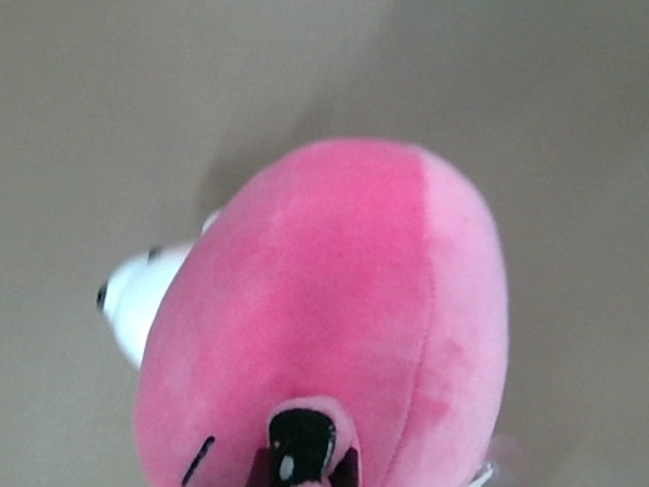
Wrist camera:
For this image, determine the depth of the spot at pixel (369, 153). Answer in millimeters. approximately 198mm
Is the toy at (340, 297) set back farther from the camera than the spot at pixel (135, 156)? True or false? false
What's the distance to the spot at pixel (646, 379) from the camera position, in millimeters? approximately 546mm
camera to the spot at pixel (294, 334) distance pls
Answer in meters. approximately 0.164m
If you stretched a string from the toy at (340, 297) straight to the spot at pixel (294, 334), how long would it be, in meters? approximately 0.017m
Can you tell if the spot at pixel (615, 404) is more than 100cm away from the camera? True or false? false
